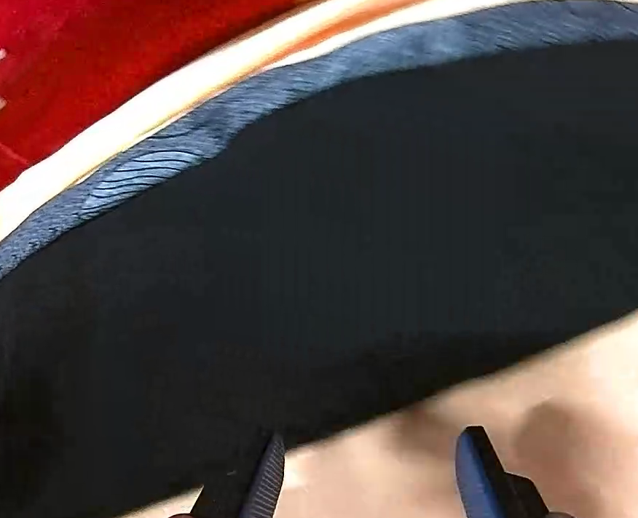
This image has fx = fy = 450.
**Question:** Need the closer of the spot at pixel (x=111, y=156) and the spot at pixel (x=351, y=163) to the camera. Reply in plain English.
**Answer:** Comparing the spot at pixel (x=111, y=156) and the spot at pixel (x=351, y=163), the smaller distance from the camera belongs to the spot at pixel (x=351, y=163).

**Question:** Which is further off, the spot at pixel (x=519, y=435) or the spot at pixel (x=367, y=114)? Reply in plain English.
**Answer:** Comparing the spot at pixel (x=519, y=435) with the spot at pixel (x=367, y=114), the object at greater depth is the spot at pixel (x=367, y=114).

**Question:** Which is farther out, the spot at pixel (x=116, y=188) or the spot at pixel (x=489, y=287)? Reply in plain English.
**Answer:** Between the spot at pixel (x=116, y=188) and the spot at pixel (x=489, y=287), the object deeper in the scene is the spot at pixel (x=116, y=188).

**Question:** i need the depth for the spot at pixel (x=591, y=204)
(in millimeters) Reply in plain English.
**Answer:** The spot at pixel (x=591, y=204) sits 175 millimeters from the camera.

